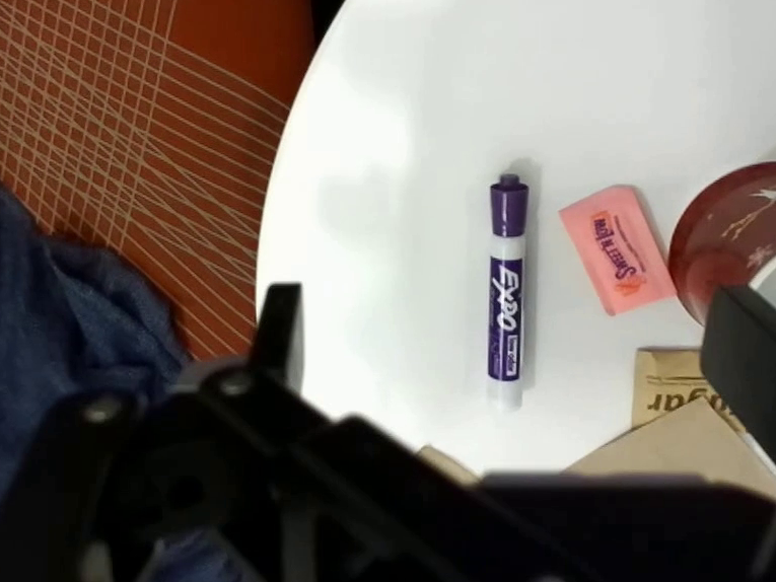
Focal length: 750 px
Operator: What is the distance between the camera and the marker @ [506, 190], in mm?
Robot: ~346 millimeters
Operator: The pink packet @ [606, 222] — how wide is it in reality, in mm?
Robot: ~35 millimeters
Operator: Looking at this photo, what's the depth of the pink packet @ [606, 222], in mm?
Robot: ~356 millimeters
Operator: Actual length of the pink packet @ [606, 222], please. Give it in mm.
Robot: ~61 millimeters
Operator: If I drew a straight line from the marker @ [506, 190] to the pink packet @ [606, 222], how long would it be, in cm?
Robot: ~5.3 centimeters
